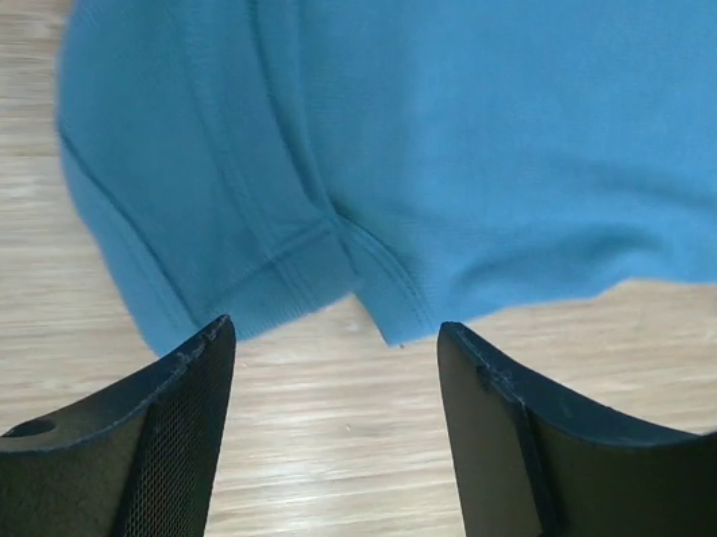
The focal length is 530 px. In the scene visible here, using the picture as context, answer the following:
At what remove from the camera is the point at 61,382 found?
0.616 feet

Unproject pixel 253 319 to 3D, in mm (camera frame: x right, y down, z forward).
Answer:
(-36, 17, 183)

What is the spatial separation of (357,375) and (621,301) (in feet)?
0.380

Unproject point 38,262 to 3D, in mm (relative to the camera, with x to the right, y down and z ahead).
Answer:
(-104, -2, 169)

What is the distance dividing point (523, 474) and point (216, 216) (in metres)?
0.125

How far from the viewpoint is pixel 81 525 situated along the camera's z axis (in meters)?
0.061

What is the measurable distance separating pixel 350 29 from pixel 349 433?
0.511ft

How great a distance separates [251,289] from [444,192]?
7.5 centimetres

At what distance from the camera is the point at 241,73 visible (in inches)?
6.22

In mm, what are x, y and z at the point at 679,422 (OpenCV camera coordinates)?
(159, 76, 261)

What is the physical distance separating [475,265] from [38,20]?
15.9cm

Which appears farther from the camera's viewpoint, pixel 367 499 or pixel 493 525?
pixel 367 499

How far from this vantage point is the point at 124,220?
16.5cm

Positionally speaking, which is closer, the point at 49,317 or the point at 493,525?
the point at 493,525

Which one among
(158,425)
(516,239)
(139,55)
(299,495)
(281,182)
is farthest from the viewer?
(299,495)

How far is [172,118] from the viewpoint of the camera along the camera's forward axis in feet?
0.521

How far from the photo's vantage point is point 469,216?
0.193 m

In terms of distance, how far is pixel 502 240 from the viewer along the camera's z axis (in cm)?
19.9

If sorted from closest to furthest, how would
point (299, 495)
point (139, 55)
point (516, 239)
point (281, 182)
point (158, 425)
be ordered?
point (158, 425) < point (139, 55) < point (281, 182) < point (516, 239) < point (299, 495)

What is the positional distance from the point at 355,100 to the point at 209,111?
4.5 cm

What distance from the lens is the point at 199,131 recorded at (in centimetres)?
16.2

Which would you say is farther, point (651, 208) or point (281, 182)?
point (651, 208)

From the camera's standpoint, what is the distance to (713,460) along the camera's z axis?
0.146 feet
